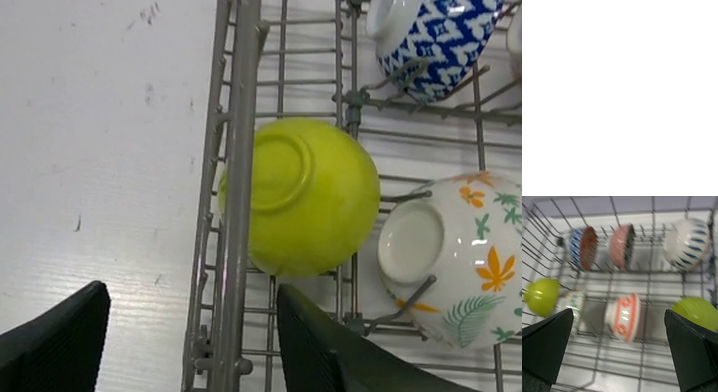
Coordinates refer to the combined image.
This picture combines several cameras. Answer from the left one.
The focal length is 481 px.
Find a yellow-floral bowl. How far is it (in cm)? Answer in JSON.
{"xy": [481, 257], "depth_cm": 27.4}
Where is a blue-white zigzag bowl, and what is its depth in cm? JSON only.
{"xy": [439, 13], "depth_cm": 31.1}
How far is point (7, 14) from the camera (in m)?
0.449
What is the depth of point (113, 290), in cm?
38.2
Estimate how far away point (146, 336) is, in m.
0.374
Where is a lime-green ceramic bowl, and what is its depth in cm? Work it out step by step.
Position in the image: (310, 196)
Edges: (312, 274), (319, 120)
Apparent size = √((319 − 312)² + (274 − 120)²) = 154 px
True size ≈ 10.0 cm
Distance from the camera = focal length × true size ÷ apparent size = 481 × 10.0 ÷ 154 = 31.2 cm
